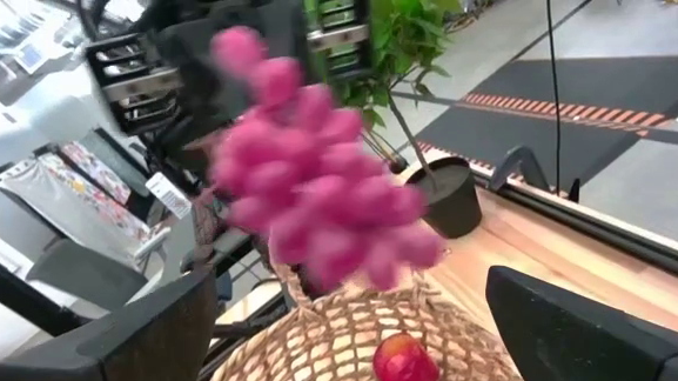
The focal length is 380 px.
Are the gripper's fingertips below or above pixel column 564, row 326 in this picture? Above
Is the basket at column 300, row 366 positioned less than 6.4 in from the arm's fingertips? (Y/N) N
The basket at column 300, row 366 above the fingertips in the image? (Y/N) N
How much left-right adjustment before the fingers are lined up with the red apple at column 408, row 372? Right: 7.3 cm
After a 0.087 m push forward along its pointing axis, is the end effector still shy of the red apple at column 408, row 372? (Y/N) Y
